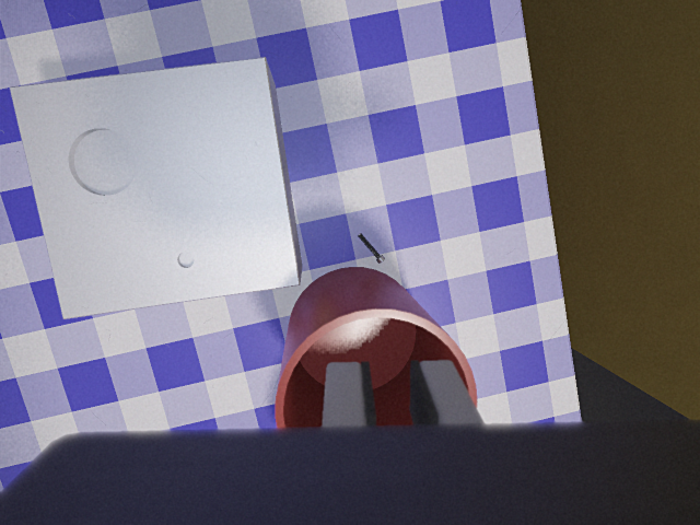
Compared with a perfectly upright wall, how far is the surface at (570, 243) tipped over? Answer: Approximately 0 degrees.
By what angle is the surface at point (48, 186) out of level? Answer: Approximately 0 degrees.
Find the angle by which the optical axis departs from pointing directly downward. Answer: Approximately 10 degrees.
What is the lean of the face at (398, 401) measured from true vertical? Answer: Approximately 0 degrees.
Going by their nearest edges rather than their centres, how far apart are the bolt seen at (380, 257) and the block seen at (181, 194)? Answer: Approximately 1.3in.
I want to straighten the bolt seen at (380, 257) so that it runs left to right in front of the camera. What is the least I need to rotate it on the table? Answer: Approximately 49 degrees.
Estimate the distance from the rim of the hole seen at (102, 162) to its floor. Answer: Approximately 0.2in.
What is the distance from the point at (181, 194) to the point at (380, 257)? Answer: Approximately 4.4in.
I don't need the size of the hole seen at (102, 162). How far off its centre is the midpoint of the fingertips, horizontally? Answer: Approximately 4.6in.
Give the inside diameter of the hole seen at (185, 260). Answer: Approximately 0.3in.
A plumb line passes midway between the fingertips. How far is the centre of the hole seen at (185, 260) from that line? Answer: Approximately 2.9in.
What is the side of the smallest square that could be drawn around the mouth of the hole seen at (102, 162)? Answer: Approximately 1.1in.
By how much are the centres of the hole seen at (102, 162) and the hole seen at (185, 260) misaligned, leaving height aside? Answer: Approximately 2.0in.
